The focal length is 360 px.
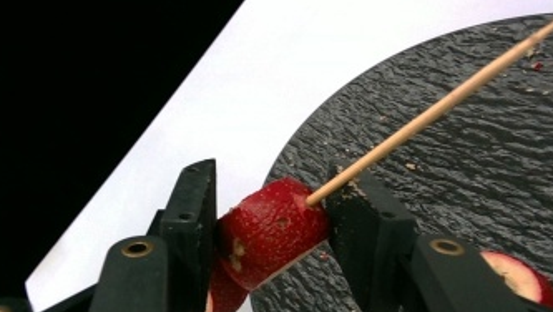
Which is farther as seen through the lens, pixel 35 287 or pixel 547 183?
pixel 35 287

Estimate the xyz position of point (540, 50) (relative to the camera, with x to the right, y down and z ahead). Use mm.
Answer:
(121, -49, 179)

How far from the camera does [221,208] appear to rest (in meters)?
0.28

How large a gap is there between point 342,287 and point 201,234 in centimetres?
11.9

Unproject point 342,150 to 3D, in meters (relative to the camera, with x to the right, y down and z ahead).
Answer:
(0.039, -0.003, 0.222)

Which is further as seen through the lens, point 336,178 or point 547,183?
point 547,183

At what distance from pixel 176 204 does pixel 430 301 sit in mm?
52

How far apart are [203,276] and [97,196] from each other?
452mm

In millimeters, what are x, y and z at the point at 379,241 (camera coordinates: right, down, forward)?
(21, 17, 74)

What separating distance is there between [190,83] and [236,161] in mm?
228

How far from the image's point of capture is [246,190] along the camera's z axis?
27.9cm

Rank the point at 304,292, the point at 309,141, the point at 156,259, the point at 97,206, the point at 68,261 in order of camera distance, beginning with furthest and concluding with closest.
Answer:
the point at 97,206, the point at 68,261, the point at 309,141, the point at 304,292, the point at 156,259

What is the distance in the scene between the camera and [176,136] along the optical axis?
0.42 metres

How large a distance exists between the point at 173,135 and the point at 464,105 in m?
0.32

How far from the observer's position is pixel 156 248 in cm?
6.6

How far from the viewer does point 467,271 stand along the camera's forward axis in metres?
0.06

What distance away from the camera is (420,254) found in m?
0.07

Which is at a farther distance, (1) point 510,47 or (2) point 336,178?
(1) point 510,47

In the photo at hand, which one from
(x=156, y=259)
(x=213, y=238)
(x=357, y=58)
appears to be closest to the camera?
(x=156, y=259)

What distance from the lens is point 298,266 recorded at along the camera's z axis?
0.19m

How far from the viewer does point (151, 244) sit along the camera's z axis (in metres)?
0.07

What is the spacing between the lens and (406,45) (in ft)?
0.88

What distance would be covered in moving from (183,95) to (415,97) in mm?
342
